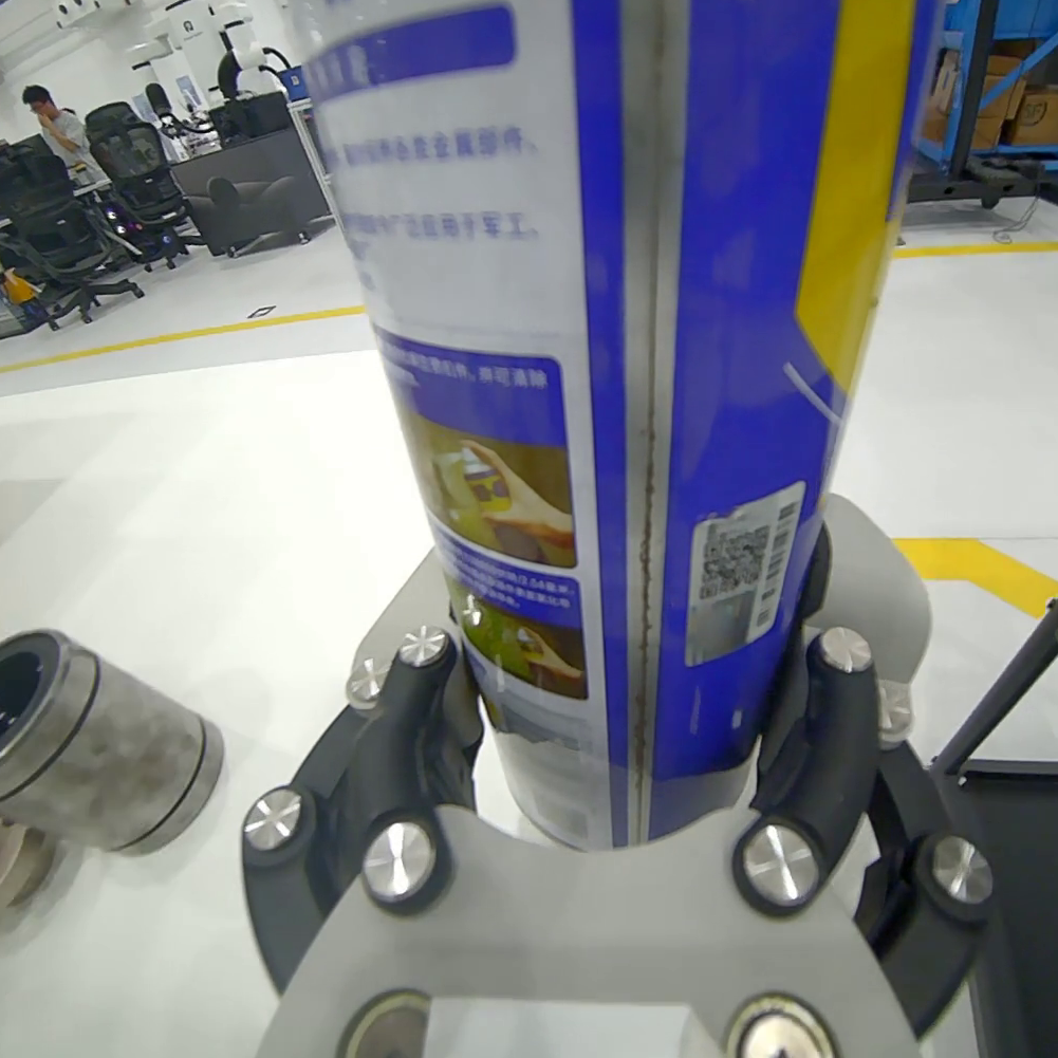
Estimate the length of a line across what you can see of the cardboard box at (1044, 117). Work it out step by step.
Actual size ≈ 22.5 cm
Edges: (1044, 88), (1044, 145)
Size in the image = 145 - 88 = 57 px
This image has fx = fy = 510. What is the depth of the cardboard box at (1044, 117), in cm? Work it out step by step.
Distance = focal length × actual size / size in the image = 510 × 22.5 / 57 = 201.3 cm
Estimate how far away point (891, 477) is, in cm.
102.1
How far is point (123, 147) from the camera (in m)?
3.29
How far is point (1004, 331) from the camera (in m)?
1.34
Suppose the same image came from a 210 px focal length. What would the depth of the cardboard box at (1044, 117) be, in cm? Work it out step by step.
Distance = focal length × actual size / size in the image = 210 × 22.5 / 57 = 82.9 cm
